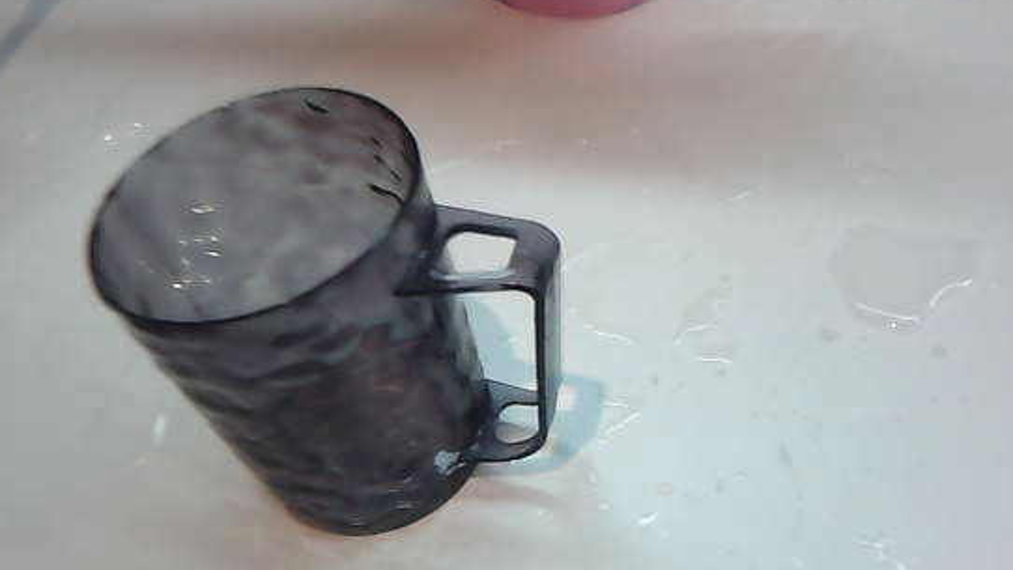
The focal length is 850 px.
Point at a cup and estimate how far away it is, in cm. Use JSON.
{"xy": [286, 344], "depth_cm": 17.3}
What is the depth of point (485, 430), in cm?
24.0
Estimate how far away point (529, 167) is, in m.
0.327
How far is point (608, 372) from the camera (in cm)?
25.9
